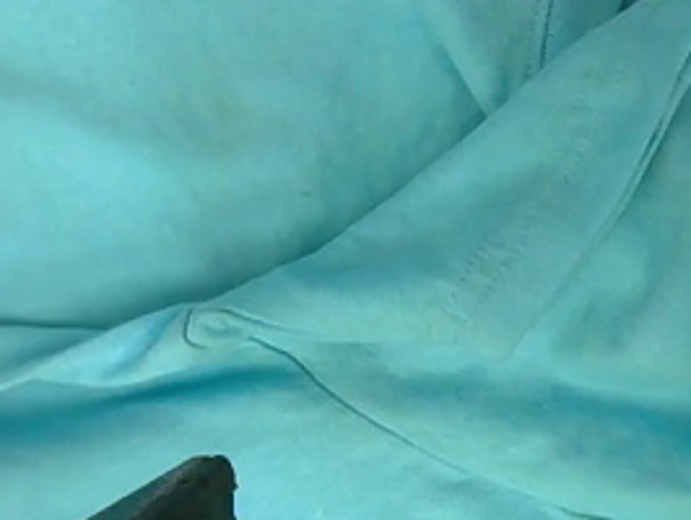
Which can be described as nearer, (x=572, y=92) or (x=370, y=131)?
(x=572, y=92)

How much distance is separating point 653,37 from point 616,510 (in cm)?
11.0

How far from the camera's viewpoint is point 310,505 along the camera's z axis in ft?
0.846

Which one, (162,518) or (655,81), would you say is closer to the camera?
(162,518)

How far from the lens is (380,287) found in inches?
9.21

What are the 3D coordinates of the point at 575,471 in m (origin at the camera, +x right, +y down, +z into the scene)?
(0.055, 0.051, 0.238)

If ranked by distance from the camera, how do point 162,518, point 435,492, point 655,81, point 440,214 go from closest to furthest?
1. point 162,518
2. point 655,81
3. point 440,214
4. point 435,492

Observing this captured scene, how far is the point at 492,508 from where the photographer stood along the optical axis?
0.813 feet

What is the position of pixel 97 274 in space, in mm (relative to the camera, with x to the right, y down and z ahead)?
(-61, 4, 268)

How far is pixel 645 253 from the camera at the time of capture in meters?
0.216

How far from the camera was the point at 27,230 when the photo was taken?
26.9cm

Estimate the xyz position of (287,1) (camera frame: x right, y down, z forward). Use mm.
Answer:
(-13, -59, 247)

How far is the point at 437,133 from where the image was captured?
9.70 inches

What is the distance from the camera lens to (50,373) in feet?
0.864

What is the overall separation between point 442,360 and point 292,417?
41 millimetres

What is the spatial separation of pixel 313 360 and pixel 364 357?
0.042 feet

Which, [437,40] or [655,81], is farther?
[437,40]

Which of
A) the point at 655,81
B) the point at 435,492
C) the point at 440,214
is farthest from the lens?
the point at 435,492

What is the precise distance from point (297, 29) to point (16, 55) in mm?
68

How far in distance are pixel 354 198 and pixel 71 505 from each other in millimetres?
106

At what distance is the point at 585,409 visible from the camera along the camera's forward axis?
0.240 metres

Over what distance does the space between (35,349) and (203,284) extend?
0.150ft

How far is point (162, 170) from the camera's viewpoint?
26.0 cm
